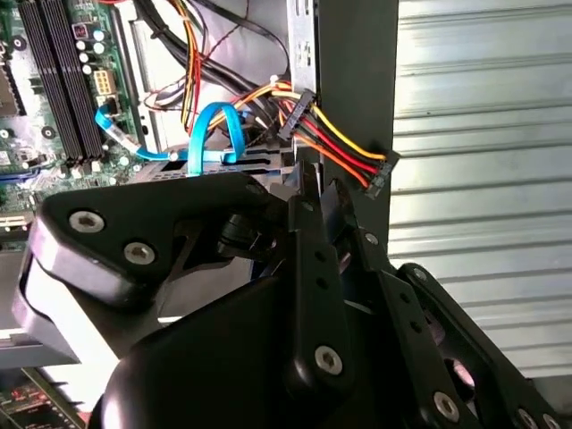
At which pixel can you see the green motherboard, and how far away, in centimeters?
(45, 98), 31.3 centimeters

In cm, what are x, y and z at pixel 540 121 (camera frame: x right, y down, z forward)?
(25.6, -9.2, 35.1)

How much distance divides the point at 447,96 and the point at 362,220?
21.9cm

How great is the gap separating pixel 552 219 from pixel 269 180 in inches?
14.11

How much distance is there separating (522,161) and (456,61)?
132 mm

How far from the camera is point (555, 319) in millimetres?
457

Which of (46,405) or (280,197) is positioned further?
(46,405)

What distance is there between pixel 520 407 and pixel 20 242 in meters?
0.44

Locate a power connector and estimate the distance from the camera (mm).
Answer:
(379, 171), 165 mm

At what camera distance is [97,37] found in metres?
0.29

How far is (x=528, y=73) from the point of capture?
331 mm

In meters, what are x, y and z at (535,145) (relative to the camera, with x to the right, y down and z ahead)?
(0.259, -0.070, 0.361)

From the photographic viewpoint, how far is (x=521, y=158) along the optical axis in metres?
0.37

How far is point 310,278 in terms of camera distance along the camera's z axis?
84 millimetres

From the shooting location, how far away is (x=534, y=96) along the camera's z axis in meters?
0.34

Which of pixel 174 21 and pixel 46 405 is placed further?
pixel 46 405

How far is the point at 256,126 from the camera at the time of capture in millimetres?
313

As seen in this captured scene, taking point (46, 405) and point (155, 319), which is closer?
point (155, 319)

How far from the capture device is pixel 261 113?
27.1cm
